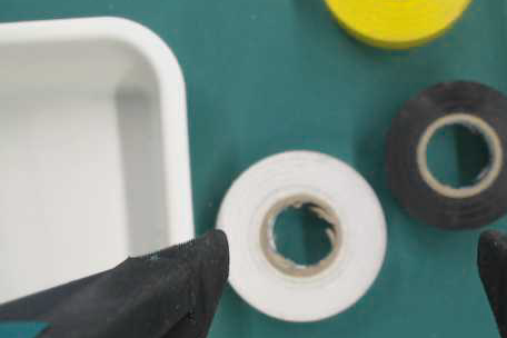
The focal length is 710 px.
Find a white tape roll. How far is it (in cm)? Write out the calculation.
Position in the image: (290, 291)
Edge pixels: (285, 152), (322, 318)
Size in the image = sqrt((322 - 285)^2 + (318 - 152)^2) = 170 px
Real size: about 7.7 cm
Distance = focal length * real size / size in the image = 710 * 7.7 / 170 = 32.2 cm
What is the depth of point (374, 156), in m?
0.34
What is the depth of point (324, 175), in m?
0.32
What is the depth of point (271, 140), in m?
0.34
